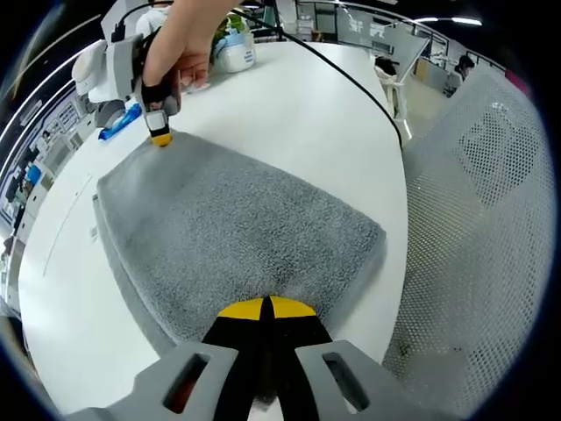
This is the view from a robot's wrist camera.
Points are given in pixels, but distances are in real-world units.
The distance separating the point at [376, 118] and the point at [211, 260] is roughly 306 mm.
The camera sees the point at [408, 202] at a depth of 155 mm.
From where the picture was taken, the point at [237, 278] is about 123 mm away.
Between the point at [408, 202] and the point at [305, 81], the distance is 357 mm.
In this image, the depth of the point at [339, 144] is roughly 208 mm.
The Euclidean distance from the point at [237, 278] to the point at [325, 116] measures 251 mm.
